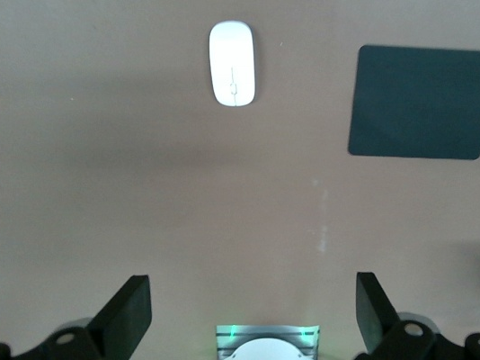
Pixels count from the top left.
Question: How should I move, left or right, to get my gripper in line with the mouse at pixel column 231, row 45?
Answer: left

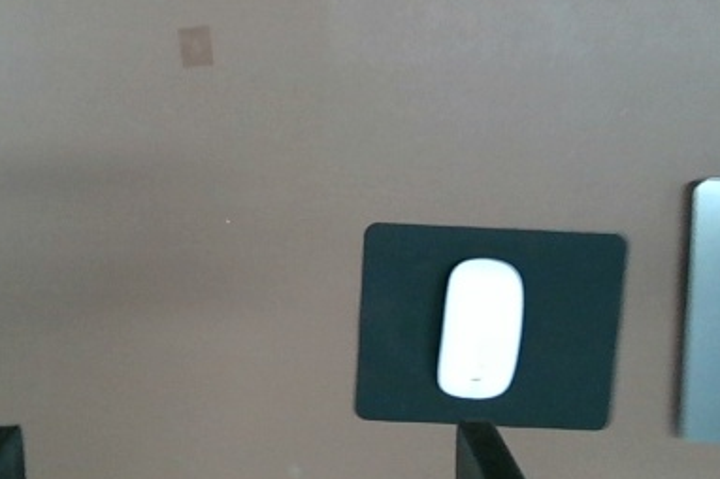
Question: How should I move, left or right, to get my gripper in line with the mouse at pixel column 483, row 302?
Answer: right

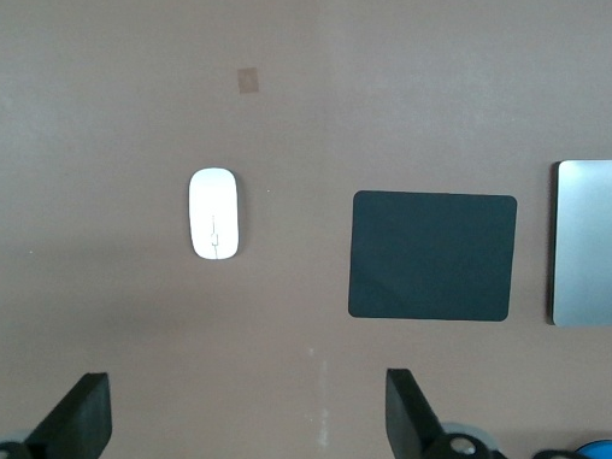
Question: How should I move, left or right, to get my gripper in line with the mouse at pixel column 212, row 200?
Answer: left

